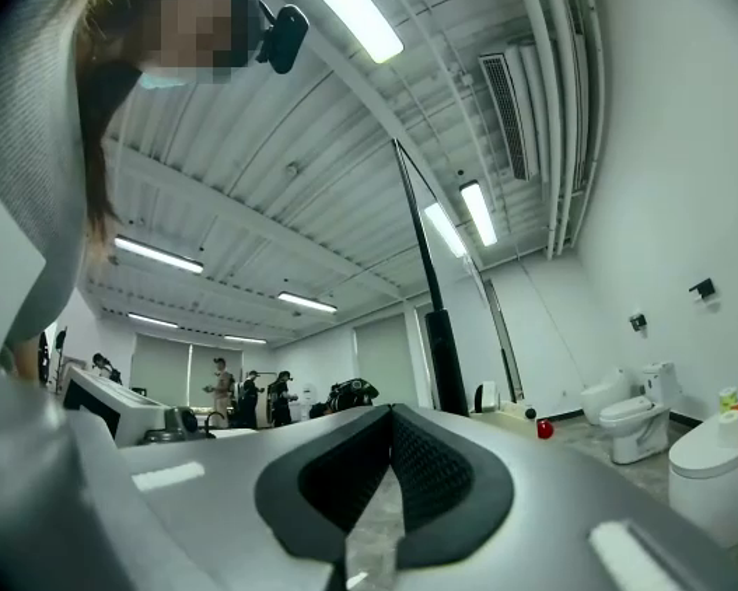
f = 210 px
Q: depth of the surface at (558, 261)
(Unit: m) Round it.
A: roughly 2.5 m
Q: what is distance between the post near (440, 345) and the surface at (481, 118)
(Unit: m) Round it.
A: roughly 1.9 m
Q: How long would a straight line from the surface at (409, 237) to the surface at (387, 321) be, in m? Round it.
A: roughly 2.1 m
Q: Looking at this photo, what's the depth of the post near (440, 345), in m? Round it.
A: roughly 0.3 m
